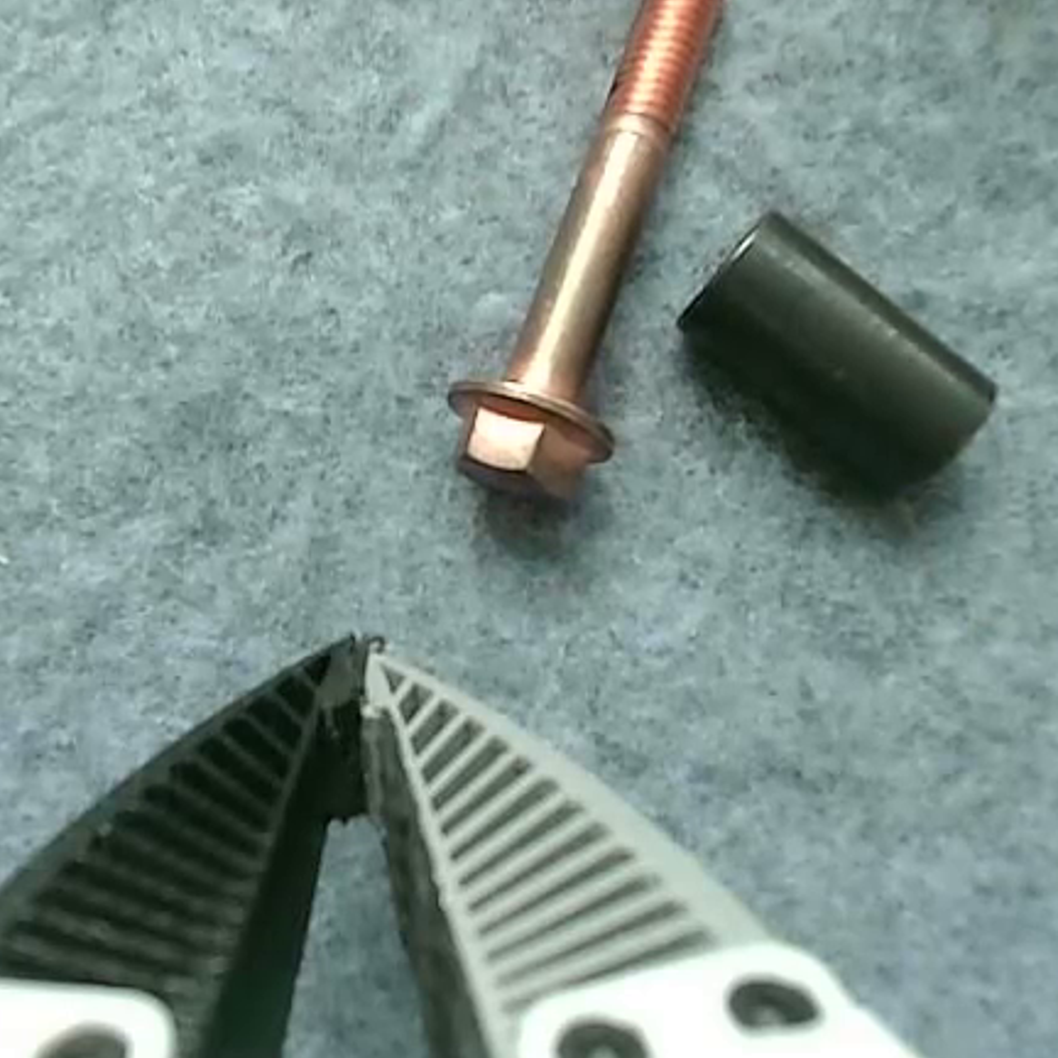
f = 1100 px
1. I'm about to grab the black sleeve. How wide is it, in millimeters? Just the number.
18
2. What is the maximum extent of the black sleeve, in millimeters? Just the number.
34
3. Depth of the black sleeve from the viewer, in millimeters? Just the number.
127
